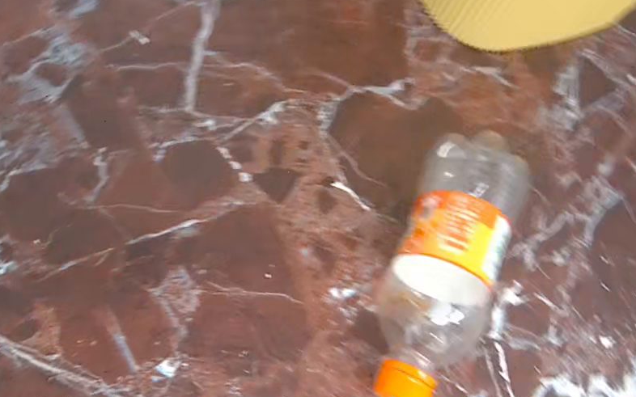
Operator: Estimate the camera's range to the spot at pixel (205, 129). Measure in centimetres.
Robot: 35.6cm from the camera.
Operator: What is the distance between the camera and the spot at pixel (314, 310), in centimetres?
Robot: That's 32.8cm.
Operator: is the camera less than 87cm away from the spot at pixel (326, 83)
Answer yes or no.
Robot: Yes.
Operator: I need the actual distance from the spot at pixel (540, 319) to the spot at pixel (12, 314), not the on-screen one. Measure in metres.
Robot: I get 0.323m.
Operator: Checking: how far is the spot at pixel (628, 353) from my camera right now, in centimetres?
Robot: About 36.5cm.
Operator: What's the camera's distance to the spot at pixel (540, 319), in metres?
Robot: Roughly 0.359m.
